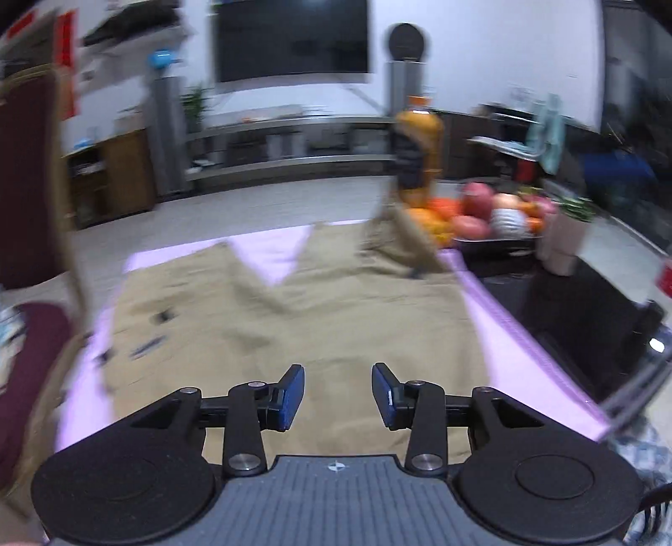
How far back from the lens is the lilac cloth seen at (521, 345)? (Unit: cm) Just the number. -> 36.2
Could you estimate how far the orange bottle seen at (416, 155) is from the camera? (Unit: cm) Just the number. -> 51.3
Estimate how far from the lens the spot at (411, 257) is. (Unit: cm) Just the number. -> 50.8
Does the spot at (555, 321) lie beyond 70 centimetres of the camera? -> No.
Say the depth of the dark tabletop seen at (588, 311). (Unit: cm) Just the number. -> 42.1
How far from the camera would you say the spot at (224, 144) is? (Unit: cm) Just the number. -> 202.3
